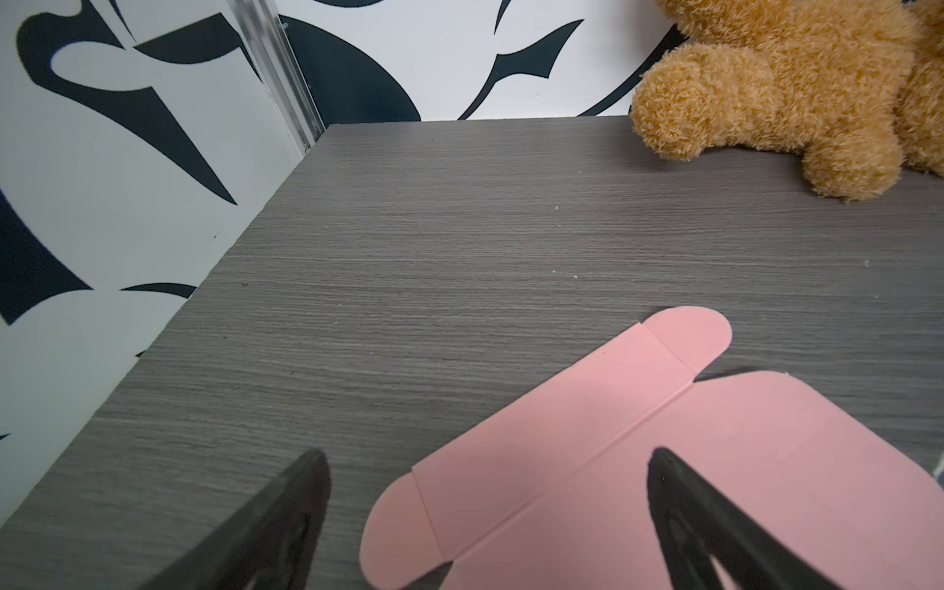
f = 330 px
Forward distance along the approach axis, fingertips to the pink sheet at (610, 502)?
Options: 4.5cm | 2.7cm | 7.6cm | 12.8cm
2.7cm
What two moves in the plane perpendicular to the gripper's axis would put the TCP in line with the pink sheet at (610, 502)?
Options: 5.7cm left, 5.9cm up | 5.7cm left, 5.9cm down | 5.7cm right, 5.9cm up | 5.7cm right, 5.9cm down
5.7cm right, 5.9cm down
